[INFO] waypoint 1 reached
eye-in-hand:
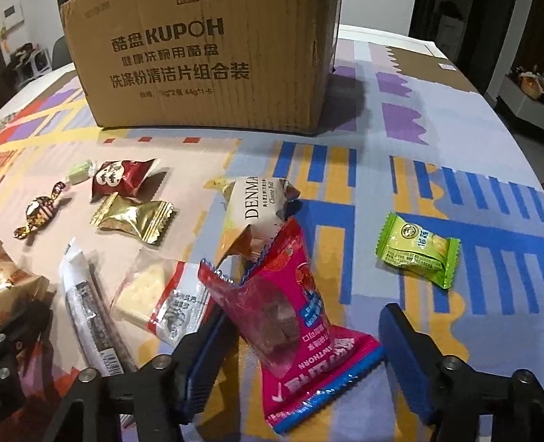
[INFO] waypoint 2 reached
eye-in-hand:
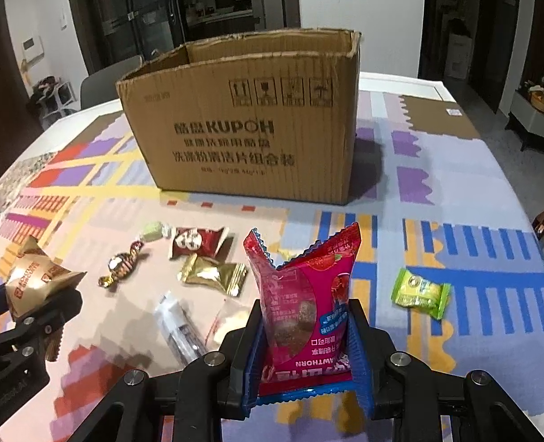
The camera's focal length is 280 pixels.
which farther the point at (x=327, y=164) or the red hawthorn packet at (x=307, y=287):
the point at (x=327, y=164)
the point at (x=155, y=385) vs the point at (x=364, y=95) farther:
the point at (x=364, y=95)
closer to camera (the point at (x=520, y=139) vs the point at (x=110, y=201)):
the point at (x=110, y=201)
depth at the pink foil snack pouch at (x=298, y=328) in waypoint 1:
95 mm
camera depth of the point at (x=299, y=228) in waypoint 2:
259 mm
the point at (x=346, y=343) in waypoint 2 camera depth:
95 mm
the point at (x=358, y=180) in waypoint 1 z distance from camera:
174 mm
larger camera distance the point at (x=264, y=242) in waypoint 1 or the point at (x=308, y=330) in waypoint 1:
the point at (x=264, y=242) in waypoint 1
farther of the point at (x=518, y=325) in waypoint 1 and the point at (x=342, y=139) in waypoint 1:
the point at (x=342, y=139) in waypoint 1
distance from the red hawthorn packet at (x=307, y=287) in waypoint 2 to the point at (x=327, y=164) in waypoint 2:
160 mm
